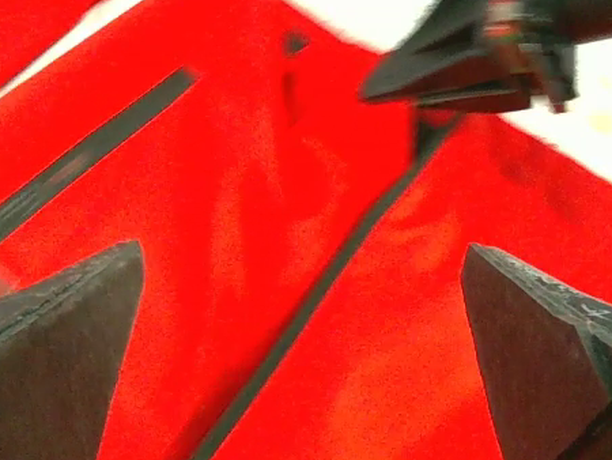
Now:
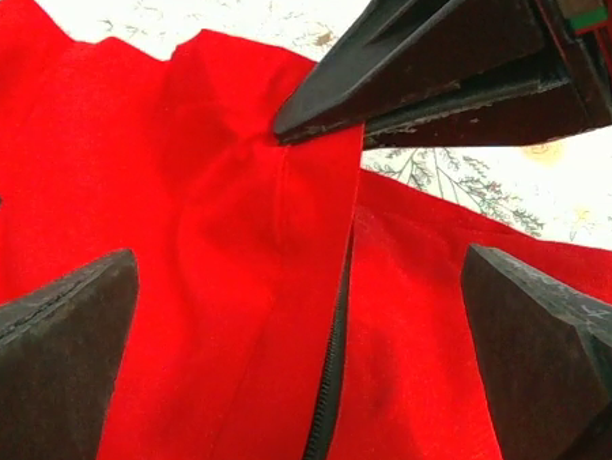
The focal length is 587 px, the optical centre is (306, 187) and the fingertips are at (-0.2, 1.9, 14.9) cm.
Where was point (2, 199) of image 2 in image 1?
[193, 80]
